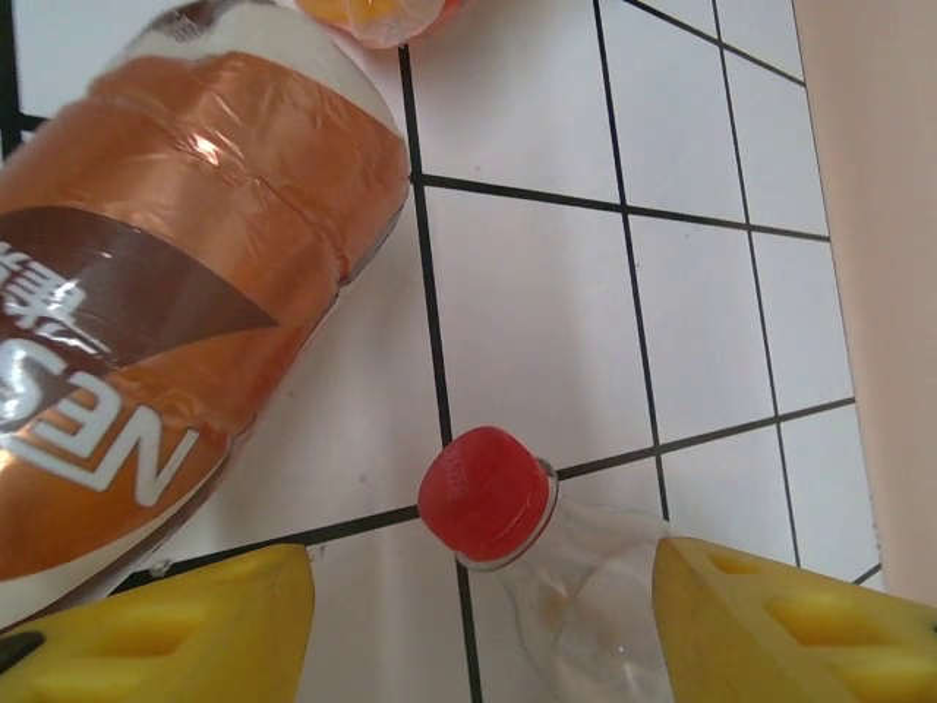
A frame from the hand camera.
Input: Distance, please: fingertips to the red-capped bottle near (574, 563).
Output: approx. 0.116 m
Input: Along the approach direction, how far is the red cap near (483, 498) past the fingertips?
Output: approx. 0.036 m
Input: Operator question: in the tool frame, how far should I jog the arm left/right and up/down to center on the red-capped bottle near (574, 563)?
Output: right 0.034 m, down 0.079 m
